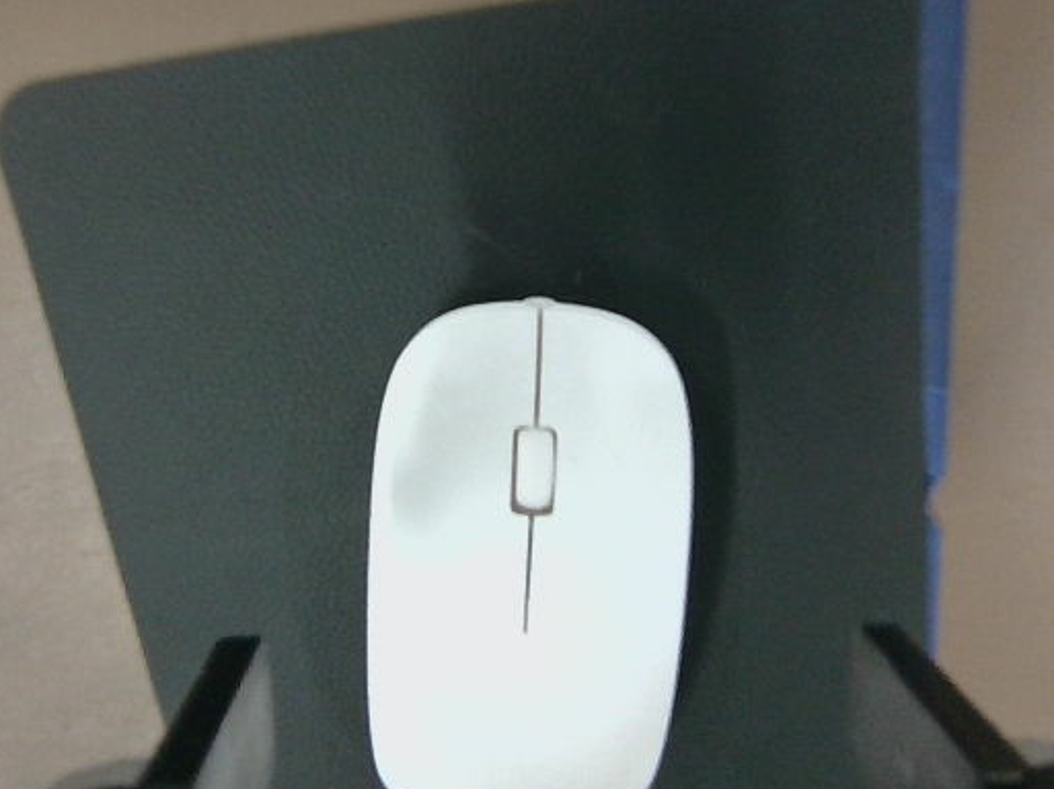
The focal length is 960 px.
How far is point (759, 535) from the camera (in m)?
0.191
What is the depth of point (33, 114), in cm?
17.2
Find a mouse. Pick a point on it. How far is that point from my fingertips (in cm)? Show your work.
Where the fingertips would meet: at (553, 652), depth ≈ 16.0 cm
Mouse: at (531, 494), depth ≈ 16.7 cm
Forward = object depth - fingertip depth = 16.7 - 16.0 = 0.7 cm
Right of the fingertips ≈ -0.3 cm
Down from the fingertips ≈ -2.5 cm
Distance = √(forward² + right² + down²) = √(0.7² + (-0.3)² + (-2.5)²) = 2.6 cm
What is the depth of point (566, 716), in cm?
17.8
